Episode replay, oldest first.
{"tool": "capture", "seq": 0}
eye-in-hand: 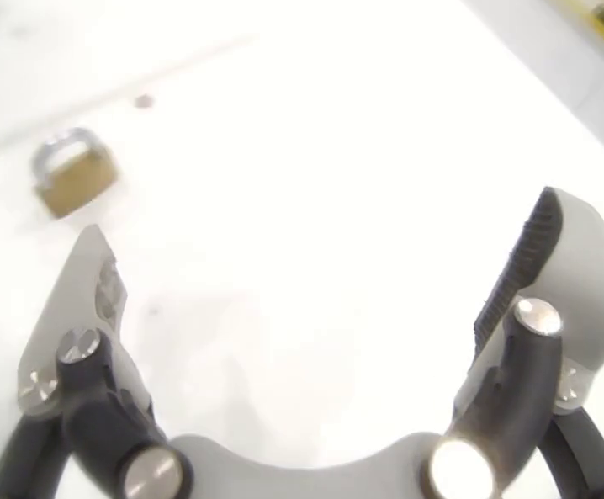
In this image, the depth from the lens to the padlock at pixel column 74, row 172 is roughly 224 millimeters.
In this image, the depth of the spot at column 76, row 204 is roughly 242 millimeters.
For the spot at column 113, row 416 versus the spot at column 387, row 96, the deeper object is the spot at column 387, row 96.
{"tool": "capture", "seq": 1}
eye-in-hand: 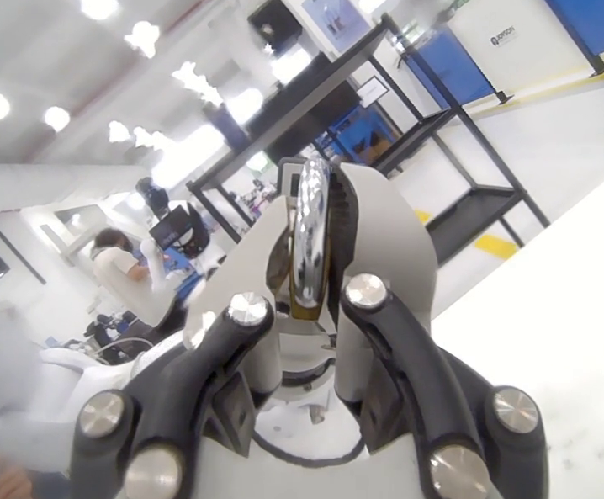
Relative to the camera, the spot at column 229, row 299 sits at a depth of 93 millimeters.
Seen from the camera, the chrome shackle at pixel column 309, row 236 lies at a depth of 102 millimeters.
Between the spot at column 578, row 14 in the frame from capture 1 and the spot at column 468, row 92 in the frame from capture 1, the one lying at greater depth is the spot at column 468, row 92 in the frame from capture 1.
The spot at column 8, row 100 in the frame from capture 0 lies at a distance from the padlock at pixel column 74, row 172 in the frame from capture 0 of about 90 millimeters.
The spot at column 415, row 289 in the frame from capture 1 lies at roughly 99 millimeters from the camera.
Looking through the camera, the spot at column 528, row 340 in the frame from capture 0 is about 76 millimeters away.
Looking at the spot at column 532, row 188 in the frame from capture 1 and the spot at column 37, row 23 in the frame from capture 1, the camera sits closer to the spot at column 532, row 188 in the frame from capture 1.
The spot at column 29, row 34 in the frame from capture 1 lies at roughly 4062 millimeters from the camera.
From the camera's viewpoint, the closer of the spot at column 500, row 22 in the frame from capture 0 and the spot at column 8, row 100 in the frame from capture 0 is the spot at column 8, row 100 in the frame from capture 0.
